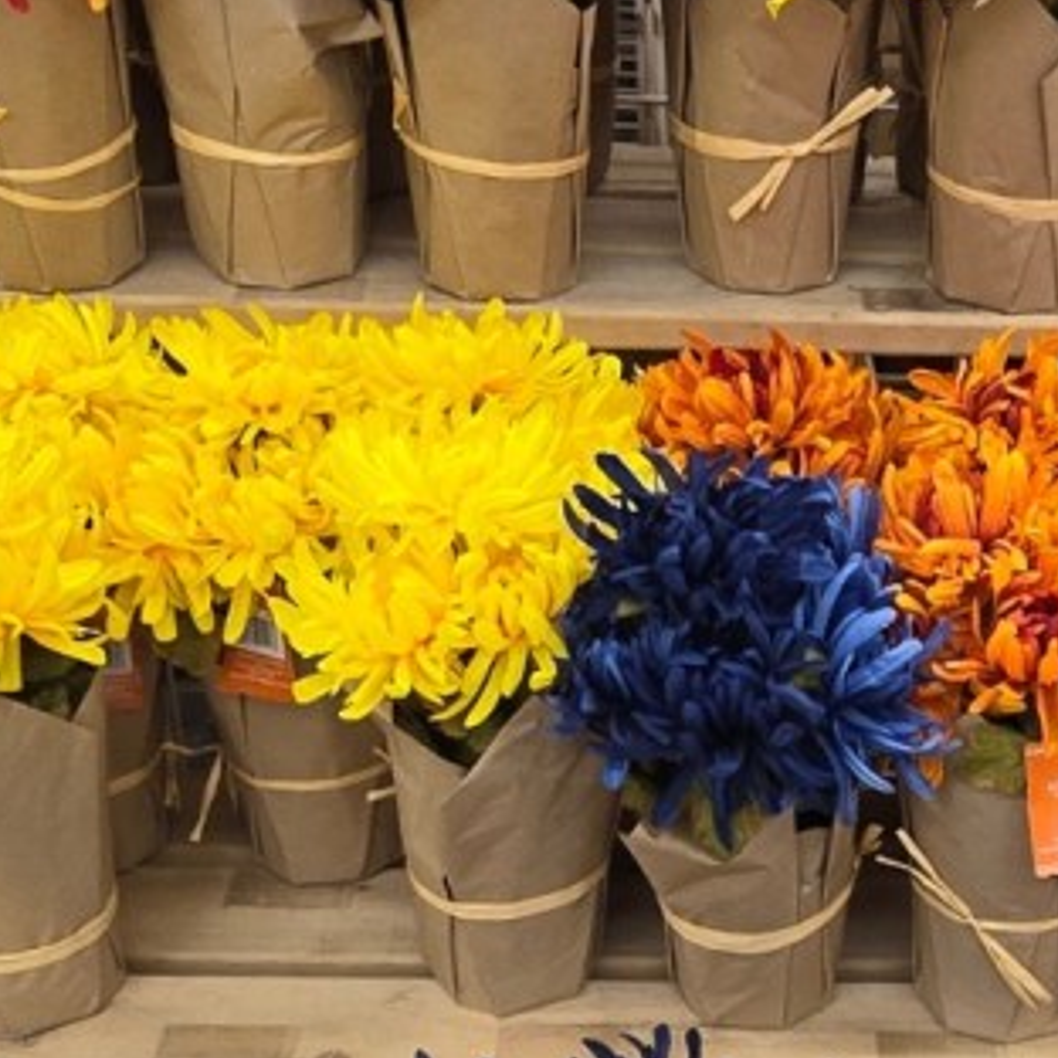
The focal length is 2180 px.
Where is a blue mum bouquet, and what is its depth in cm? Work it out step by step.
Pixel: (740, 713)
Edge pixels: (713, 462), (781, 1025)
Apparent span = √((781 - 713)² + (1025 - 462)²) = 567 px
True span ≈ 26.0 cm
Distance = focal length × true span / apparent span = 2180 × 26.0 / 567 = 100.0 cm
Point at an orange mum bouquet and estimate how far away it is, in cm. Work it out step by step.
Pixel: (768, 408)
Edge pixels: (639, 391), (886, 422)
Apparent span = √((886 - 639)² + (422 - 391)²) = 249 px
True span ≈ 13.2 cm
Distance = focal length × true span / apparent span = 2180 × 13.2 / 249 = 115.6 cm
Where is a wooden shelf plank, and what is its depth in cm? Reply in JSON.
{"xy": [605, 300], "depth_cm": 119.8}
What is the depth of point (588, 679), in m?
0.997
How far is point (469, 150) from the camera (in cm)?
112.4
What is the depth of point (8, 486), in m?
1.040
